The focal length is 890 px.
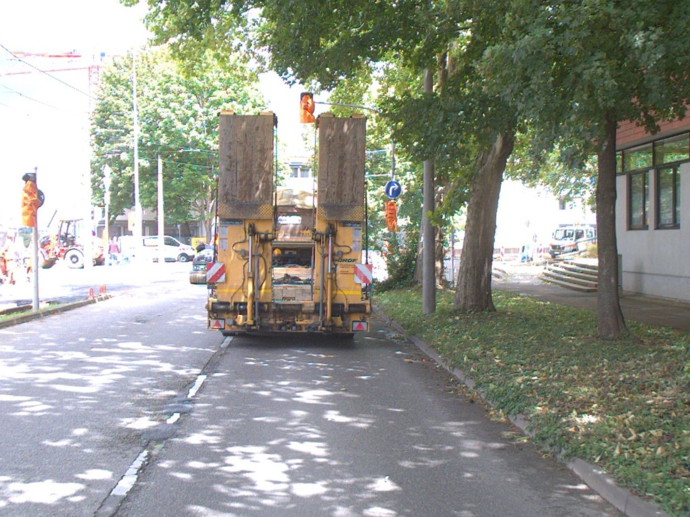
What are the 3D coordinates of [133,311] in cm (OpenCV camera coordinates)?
(-507, 120, 2123)

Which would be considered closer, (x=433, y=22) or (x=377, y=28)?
(x=433, y=22)

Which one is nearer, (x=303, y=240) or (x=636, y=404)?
(x=636, y=404)

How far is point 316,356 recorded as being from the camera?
13.0m

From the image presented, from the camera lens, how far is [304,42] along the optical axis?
13.0 m

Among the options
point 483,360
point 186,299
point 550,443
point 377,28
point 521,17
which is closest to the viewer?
point 550,443

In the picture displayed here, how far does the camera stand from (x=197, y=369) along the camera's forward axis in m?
11.2

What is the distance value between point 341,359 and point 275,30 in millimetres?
4535

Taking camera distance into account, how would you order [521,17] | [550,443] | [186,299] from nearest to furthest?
1. [550,443]
2. [521,17]
3. [186,299]

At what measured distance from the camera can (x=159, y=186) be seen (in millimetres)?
59060

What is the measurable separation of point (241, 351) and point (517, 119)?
521cm

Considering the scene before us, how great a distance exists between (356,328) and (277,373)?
8.93ft

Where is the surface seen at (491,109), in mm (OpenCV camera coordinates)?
(1973, -1919, 12094)

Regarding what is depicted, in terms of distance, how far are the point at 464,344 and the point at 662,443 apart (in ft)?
21.0

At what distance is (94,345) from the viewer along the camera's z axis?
13.8 m

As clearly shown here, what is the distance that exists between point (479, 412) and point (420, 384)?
179 cm

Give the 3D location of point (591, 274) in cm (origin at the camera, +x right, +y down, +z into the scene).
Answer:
(837, 51, 3063)

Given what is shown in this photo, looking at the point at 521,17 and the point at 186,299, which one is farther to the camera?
the point at 186,299

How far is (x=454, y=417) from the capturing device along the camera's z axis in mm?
8404

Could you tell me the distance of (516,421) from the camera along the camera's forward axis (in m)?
8.12

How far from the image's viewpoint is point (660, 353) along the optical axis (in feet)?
33.6

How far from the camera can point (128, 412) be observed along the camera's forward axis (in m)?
8.26

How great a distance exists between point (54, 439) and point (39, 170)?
47.9ft
